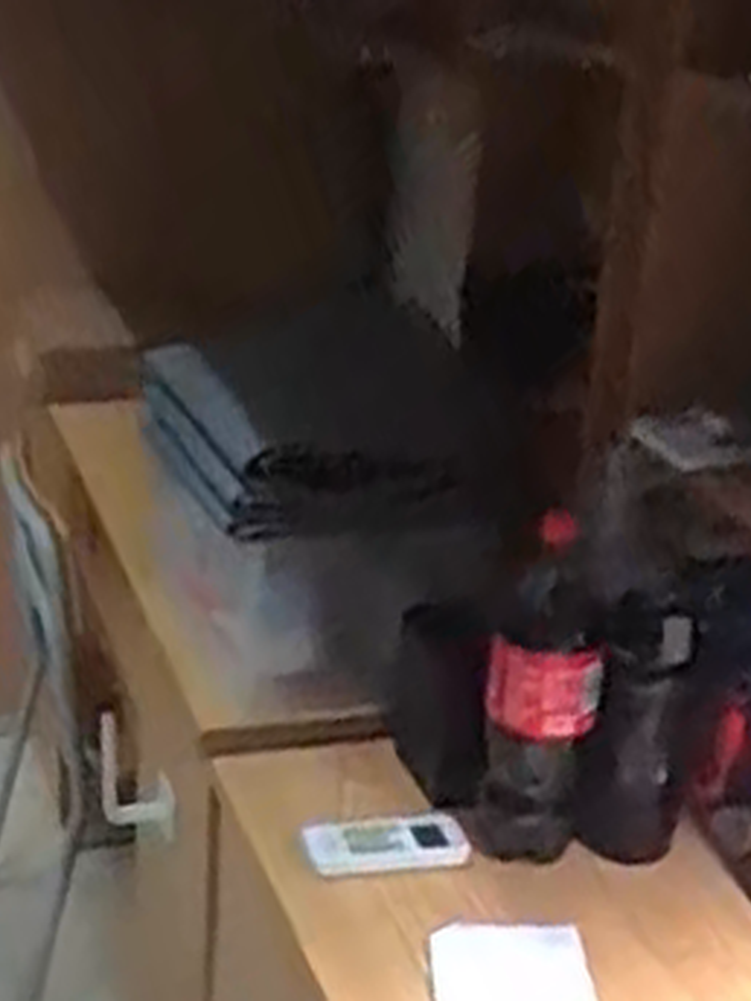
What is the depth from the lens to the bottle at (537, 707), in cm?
123.8
